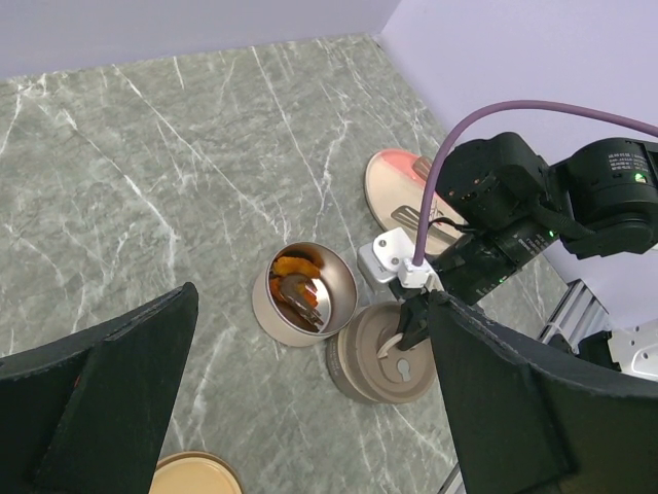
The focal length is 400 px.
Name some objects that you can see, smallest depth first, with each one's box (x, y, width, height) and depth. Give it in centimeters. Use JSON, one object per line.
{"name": "orange food piece", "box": [269, 278, 17, 25], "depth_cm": 47.6}
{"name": "orange food piece", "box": [272, 256, 49, 23], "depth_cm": 49.1}

